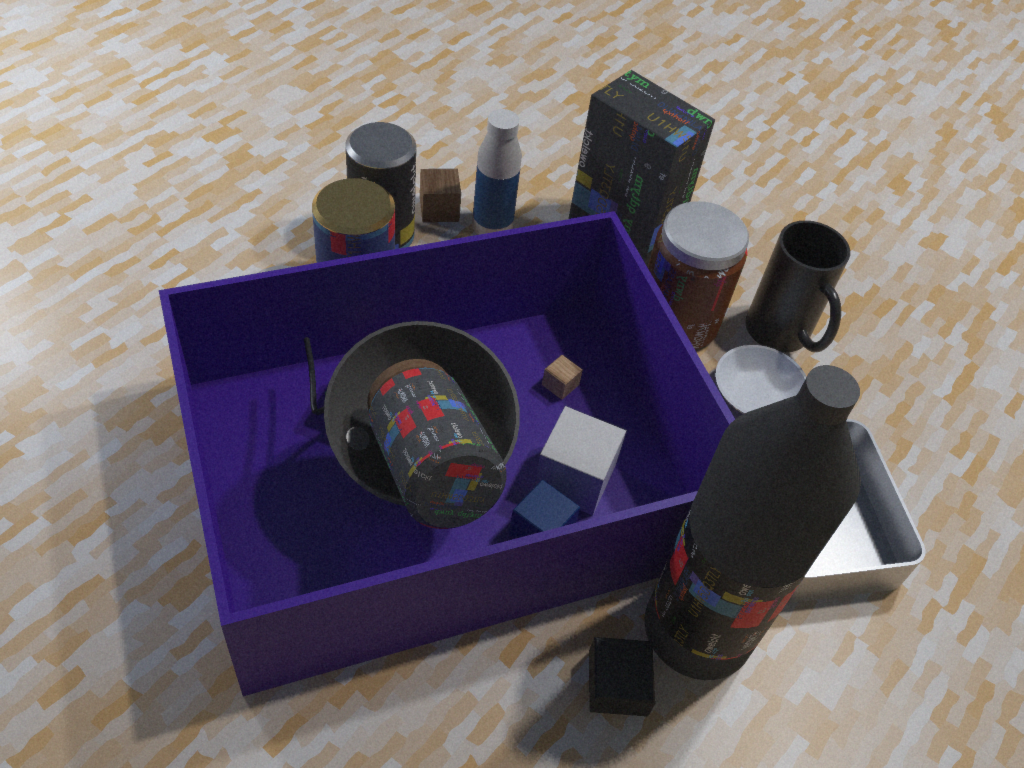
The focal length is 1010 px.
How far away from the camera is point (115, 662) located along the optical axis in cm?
74.0

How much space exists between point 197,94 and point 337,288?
0.435 m

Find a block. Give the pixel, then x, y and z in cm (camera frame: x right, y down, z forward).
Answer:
(440,195), at (-7.3, -19.3, 103.1)

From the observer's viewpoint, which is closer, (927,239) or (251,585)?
(251,585)

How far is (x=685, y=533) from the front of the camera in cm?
68.7

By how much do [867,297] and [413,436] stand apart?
22.68 inches

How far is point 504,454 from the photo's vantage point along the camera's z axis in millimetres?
776

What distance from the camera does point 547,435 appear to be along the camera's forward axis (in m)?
0.899

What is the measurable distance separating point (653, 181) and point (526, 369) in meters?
0.213

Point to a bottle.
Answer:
[756,527]

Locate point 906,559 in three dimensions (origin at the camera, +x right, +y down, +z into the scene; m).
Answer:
(0.327, 0.146, 0.838)

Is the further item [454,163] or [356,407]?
[454,163]

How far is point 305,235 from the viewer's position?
1029 millimetres

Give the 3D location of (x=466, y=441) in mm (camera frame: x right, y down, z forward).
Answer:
(-31, 39, 683)

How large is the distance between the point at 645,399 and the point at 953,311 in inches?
14.62

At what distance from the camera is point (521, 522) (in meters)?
0.807

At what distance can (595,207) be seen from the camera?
40.29 inches

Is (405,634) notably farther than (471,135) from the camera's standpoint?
No

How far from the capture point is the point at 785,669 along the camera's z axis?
2.577 ft
